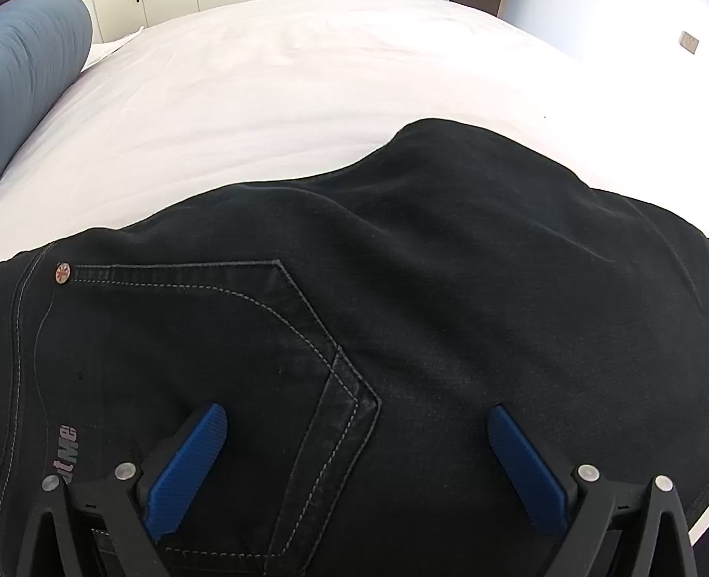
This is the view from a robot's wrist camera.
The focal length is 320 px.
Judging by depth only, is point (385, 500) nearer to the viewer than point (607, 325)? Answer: Yes
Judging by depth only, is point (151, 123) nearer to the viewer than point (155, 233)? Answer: No
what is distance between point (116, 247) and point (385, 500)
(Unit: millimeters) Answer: About 177 millimetres
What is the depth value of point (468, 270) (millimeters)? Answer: About 131 millimetres
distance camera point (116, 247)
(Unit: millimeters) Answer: About 138 millimetres
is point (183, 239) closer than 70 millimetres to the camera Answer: No
